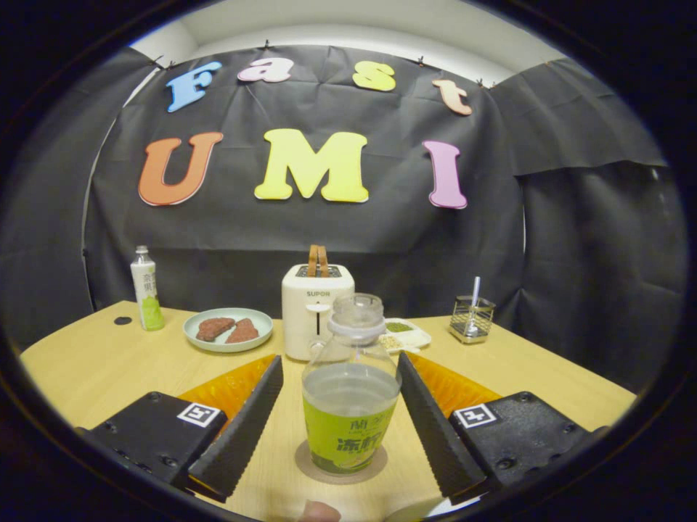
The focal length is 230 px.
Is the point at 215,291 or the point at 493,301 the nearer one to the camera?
the point at 215,291

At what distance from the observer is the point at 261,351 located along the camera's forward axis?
37.1 cm

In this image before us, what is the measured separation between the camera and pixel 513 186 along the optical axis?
78.2cm

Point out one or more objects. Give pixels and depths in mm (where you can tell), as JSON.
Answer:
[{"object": "white-and-green bottle", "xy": [146, 291], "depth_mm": 345}, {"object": "clear bottle", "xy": [349, 391]}, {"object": "small food tray", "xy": [407, 333], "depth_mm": 491}, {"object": "wooden table", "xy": [106, 370]}, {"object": "pale plate", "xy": [227, 341]}, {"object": "wire holder", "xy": [472, 319]}]

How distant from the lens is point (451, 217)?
0.728 meters

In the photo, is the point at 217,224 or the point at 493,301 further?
the point at 493,301

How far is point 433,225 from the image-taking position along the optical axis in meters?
0.714

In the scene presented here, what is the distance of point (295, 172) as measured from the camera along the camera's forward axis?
62.4 centimetres

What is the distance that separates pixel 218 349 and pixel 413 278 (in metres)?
0.580

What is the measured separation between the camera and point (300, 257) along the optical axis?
24.64 inches

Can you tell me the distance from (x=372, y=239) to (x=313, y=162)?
32.0 cm

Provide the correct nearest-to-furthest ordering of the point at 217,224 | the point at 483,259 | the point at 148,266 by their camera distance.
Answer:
the point at 148,266, the point at 217,224, the point at 483,259

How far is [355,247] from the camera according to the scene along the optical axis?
0.661 metres

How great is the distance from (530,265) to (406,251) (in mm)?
611

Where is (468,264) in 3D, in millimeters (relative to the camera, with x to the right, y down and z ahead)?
(426, 11, 755)

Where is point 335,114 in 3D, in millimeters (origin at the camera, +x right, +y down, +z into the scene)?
(-43, -578, 647)

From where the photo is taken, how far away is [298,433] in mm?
173

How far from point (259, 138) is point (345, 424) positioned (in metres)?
0.790
